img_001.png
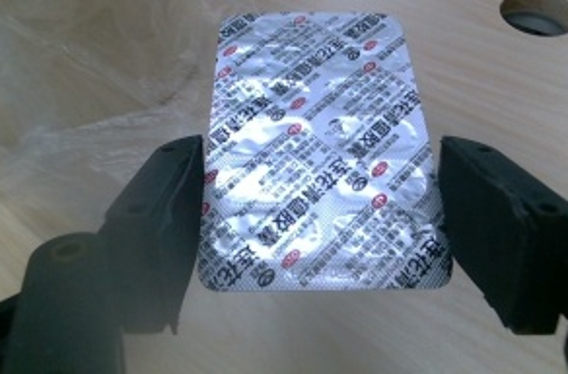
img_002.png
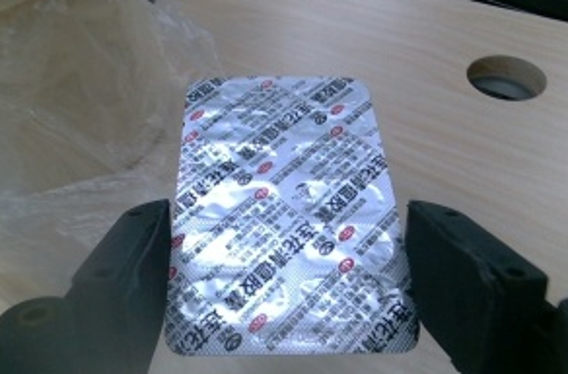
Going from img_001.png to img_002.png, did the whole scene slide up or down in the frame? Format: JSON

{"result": "down"}

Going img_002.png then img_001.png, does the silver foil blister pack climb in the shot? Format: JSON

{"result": "yes"}

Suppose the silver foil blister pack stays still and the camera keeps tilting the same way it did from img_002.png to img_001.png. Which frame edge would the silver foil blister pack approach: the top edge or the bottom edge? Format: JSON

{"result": "the top edge"}

